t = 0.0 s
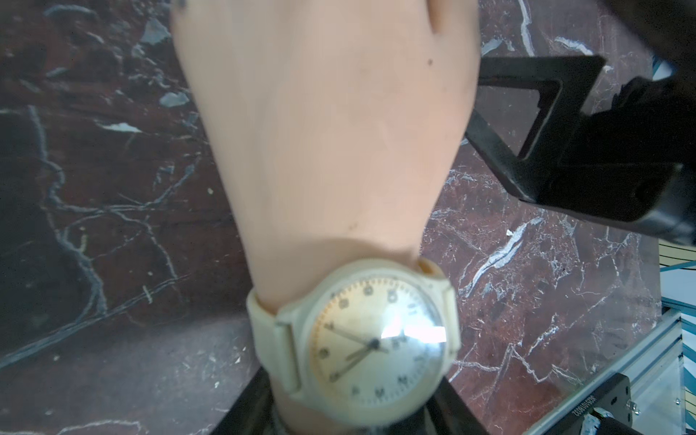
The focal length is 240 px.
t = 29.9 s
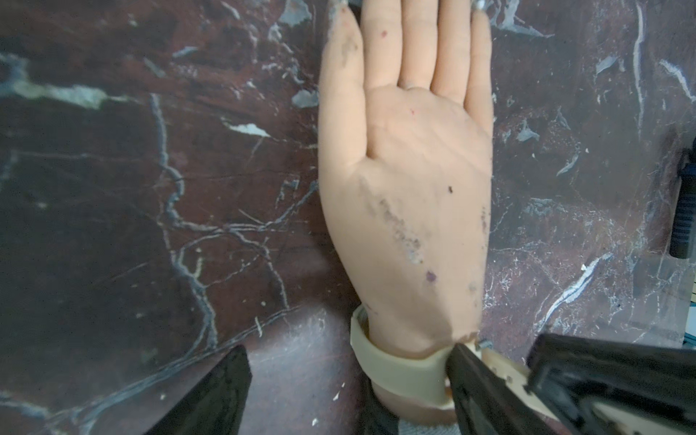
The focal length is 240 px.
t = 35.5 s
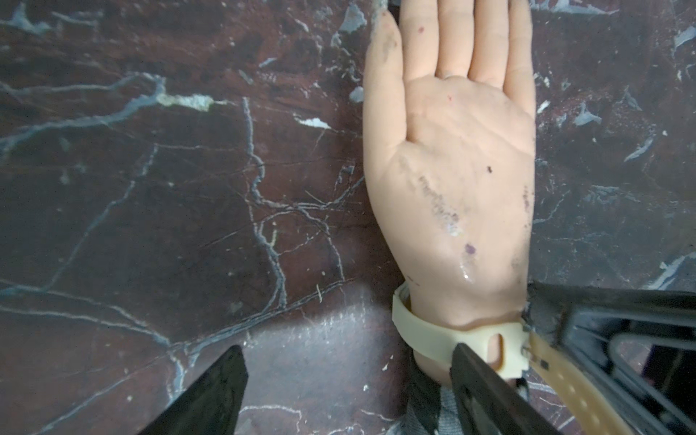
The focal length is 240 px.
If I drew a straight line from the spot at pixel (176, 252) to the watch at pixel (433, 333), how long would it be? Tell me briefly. Roughly 11.5 centimeters in a straight line.
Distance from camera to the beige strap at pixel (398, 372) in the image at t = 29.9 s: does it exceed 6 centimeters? yes
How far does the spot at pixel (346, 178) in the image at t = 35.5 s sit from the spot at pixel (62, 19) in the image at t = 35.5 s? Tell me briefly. Approximately 12.1 centimeters.
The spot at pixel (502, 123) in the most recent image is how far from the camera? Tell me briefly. Looks like 10.7 centimeters.
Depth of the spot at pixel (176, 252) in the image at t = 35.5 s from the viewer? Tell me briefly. The depth is 10.7 centimeters.
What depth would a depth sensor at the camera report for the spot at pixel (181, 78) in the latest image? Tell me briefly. Roughly 10.1 centimeters from the viewpoint.
